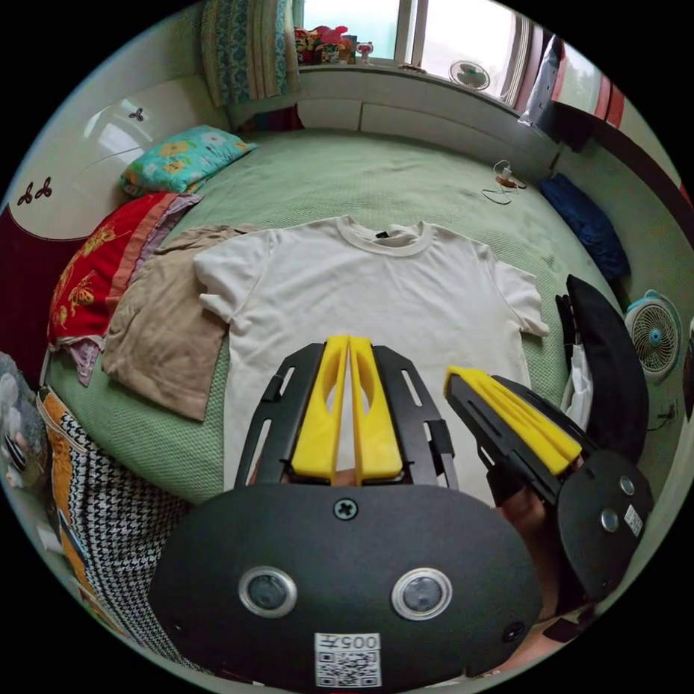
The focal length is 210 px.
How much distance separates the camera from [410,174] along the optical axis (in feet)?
2.04

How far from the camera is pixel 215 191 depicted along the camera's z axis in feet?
1.79

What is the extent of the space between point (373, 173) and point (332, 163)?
0.18m

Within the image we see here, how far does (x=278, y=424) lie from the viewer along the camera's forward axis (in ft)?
0.24

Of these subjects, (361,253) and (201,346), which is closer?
(201,346)

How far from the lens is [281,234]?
401 mm

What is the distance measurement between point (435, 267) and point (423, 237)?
0.09 m

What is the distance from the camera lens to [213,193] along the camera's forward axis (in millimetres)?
539

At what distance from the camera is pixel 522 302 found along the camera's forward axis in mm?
355

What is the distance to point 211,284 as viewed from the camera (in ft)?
1.05

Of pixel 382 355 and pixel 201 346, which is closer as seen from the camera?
pixel 382 355

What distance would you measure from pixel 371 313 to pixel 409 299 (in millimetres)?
77

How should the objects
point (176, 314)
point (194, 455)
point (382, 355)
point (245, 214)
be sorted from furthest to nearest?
point (245, 214) → point (176, 314) → point (194, 455) → point (382, 355)

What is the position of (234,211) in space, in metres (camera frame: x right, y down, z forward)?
(-0.325, -0.392, 0.482)

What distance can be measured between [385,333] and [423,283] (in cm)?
13.4

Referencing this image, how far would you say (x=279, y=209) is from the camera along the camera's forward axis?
46.4 centimetres

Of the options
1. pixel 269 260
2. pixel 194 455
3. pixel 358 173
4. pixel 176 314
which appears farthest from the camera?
pixel 358 173

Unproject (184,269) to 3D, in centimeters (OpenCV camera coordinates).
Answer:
(-33.2, -15.8, 33.4)

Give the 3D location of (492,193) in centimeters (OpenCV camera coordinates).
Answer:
(62.9, -66.9, 63.0)

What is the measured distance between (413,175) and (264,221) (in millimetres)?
601

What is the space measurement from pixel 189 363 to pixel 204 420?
0.10 m

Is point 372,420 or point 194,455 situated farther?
point 194,455

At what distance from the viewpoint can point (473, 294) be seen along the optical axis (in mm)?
365
